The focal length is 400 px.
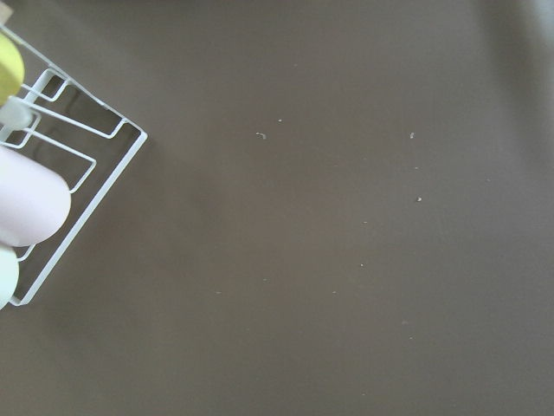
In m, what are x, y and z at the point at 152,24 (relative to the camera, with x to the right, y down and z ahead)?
(-0.142, -0.211, 0.457)

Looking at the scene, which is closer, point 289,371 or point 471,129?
point 289,371

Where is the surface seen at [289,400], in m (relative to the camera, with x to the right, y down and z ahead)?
(0.012, 0.197, 0.415)

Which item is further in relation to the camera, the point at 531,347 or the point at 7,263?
the point at 531,347

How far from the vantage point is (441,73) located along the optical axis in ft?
1.488

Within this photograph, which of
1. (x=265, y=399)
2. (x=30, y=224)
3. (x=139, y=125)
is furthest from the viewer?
(x=139, y=125)

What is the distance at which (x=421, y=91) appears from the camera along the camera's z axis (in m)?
0.451

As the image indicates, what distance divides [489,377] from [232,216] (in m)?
0.319

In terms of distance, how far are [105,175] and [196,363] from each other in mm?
223

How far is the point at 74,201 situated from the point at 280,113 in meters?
0.243

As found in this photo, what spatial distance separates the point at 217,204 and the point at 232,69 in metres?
0.154

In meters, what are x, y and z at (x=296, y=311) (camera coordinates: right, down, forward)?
(0.020, 0.107, 0.425)

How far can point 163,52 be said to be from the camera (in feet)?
1.490

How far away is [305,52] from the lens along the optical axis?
0.455 metres

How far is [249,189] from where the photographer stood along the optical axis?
1.440 feet

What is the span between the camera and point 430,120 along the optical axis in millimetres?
448

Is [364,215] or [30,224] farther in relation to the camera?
[364,215]

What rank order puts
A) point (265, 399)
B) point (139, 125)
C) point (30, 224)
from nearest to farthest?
point (30, 224), point (265, 399), point (139, 125)

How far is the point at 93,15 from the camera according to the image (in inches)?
18.03

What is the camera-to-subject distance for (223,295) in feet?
1.399

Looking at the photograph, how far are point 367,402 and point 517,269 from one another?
214 millimetres

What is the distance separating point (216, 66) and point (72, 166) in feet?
0.634

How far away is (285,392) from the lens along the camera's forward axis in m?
0.416
